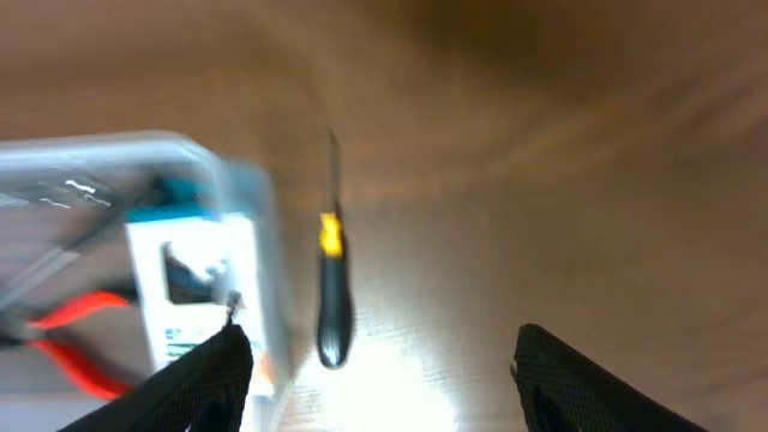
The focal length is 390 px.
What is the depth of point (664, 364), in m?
0.257
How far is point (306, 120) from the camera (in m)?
0.255
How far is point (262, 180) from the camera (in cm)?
26.1
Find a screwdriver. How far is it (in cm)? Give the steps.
Position in the image: (334, 319)
Edge pixels: (334, 135), (334, 369)
Size in pixels = 369 - 135 = 234 px
Actual size ≈ 15.4 cm
Distance = focal length * actual size / size in pixels = 390 * 15.4 / 234 = 25.7 cm
